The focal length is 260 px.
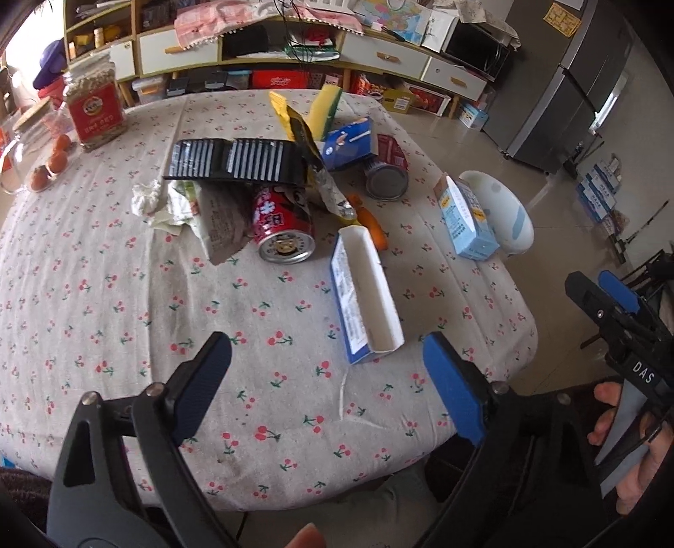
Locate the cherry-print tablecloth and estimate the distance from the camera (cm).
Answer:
(105, 304), 16.7 cm

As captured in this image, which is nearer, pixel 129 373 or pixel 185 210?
pixel 129 373

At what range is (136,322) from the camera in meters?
0.169

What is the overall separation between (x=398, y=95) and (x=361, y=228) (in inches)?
50.92

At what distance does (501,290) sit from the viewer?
276 millimetres

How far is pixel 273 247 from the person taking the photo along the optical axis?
0.208 meters

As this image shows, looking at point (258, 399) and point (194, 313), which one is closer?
point (258, 399)

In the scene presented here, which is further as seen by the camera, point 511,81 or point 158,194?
point 511,81

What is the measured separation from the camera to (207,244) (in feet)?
0.609

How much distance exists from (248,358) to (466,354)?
0.197 meters

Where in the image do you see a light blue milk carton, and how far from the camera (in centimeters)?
[466, 219], 26.8 centimeters

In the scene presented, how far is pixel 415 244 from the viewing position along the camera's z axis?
27.4cm

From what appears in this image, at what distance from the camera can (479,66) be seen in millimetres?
964

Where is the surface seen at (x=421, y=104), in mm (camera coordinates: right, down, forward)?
(576, -970, 1273)

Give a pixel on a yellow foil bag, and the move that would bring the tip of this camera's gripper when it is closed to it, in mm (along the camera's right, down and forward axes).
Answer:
(312,165), offset (-12, -125, 93)

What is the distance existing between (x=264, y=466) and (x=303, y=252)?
179 millimetres

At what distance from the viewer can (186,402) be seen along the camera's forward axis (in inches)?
2.49

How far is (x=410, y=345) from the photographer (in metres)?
0.211

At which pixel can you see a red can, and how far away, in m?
(282, 224), 0.194 m

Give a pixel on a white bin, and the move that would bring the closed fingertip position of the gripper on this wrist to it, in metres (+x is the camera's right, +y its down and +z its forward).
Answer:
[501, 211], offset (0.380, -0.150, 0.329)

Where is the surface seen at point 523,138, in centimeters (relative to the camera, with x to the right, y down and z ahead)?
(123.8, -79.2, 112.4)

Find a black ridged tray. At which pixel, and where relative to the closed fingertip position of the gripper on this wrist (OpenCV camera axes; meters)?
(236, 162), offset (-0.063, -0.107, 0.036)

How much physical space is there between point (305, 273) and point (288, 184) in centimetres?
8.4
